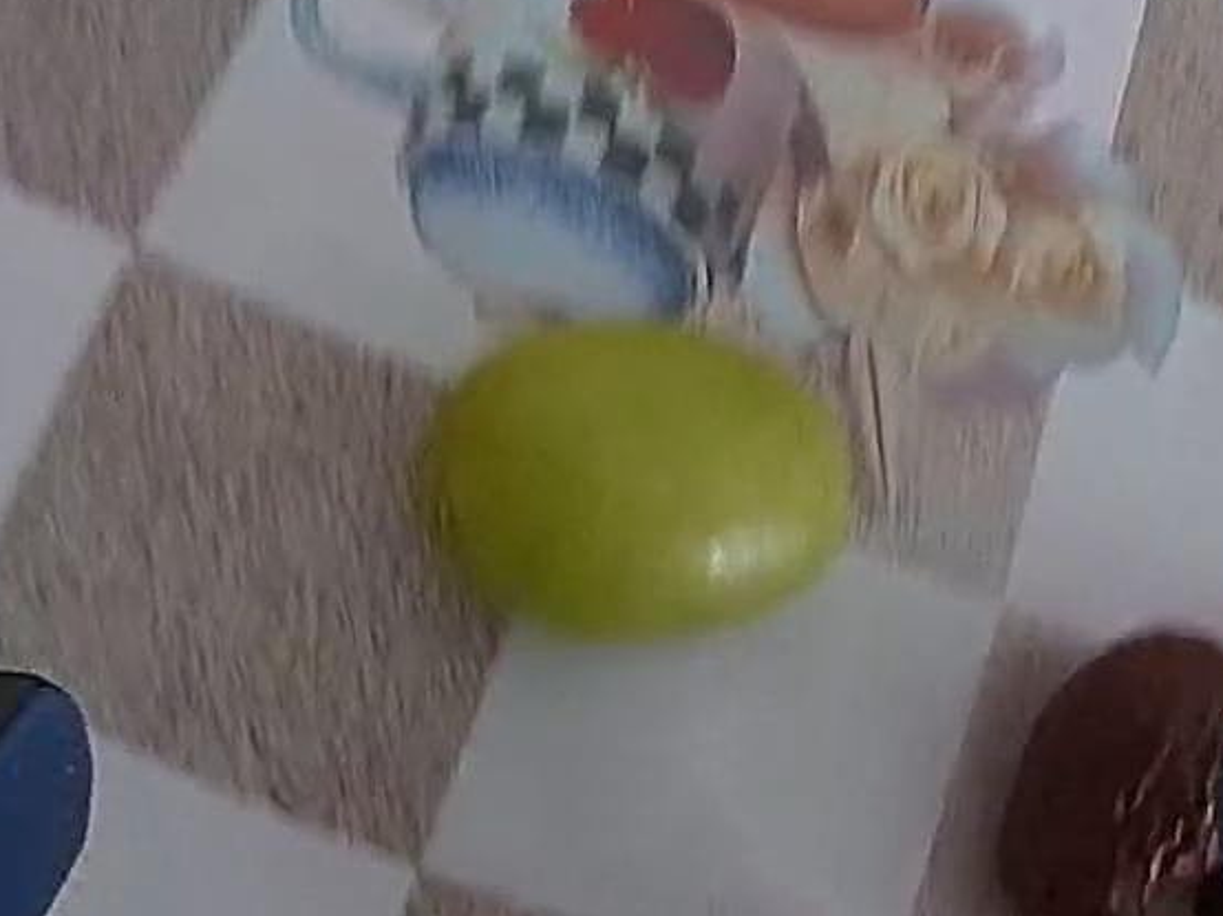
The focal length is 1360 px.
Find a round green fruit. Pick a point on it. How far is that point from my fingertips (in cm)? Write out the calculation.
Where the fingertips would meet: at (638, 638), depth ≈ 13.1 cm
Round green fruit: at (634, 477), depth ≈ 14.8 cm
Ahead = object depth - fingertip depth = 14.8 - 13.1 = 1.7 cm
Right of the fingertips ≈ 0.0 cm
Down from the fingertips ≈ -1.4 cm
Total distance = √(ahead² + right² + down²) = √(1.7² + 0.0² + (-1.4)²) = 2.2 cm
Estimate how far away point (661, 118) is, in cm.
20.3
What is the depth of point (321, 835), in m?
0.158
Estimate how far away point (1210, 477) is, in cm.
20.7
